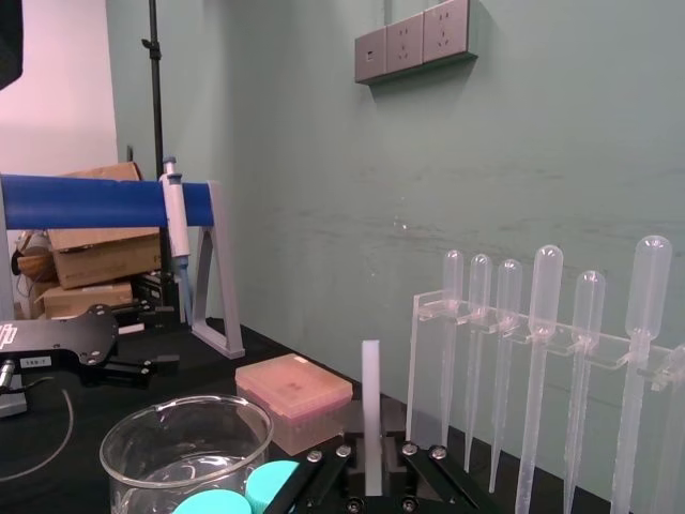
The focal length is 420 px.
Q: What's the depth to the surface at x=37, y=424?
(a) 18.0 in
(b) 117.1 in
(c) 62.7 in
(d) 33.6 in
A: a
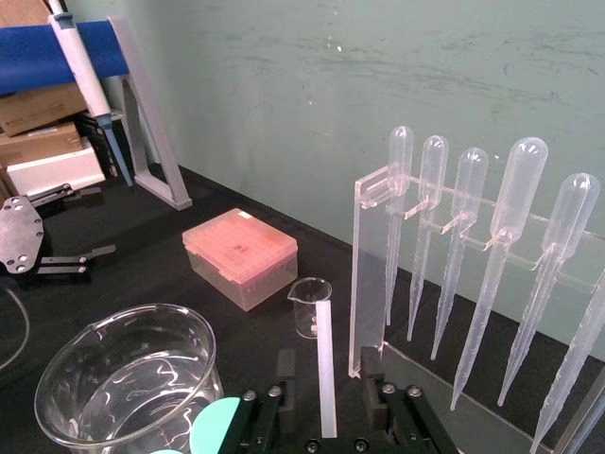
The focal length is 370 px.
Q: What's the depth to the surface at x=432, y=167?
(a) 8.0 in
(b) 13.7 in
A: a
